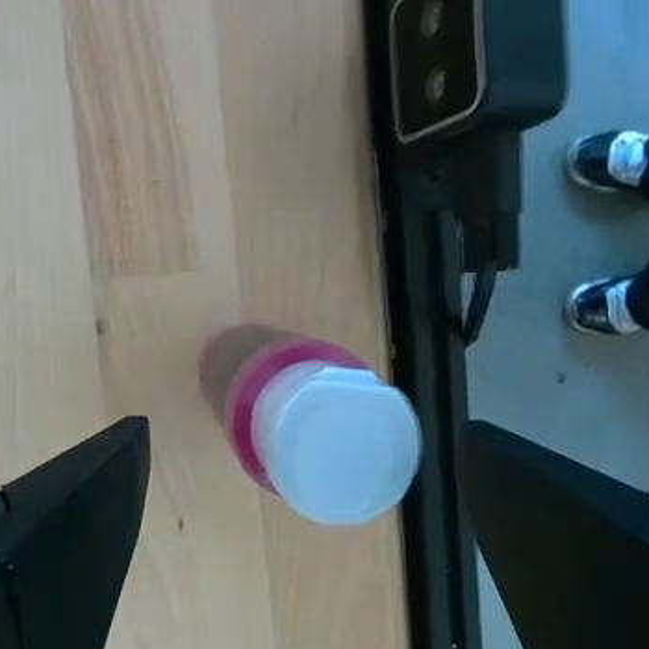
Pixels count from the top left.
fingertips—the small pink white-capped paint pot seen at (316, 431) distance? Answer in a sentence.
Answer:
From the fingertips, the distance to the small pink white-capped paint pot seen at (316, 431) comes to 0.8 cm.
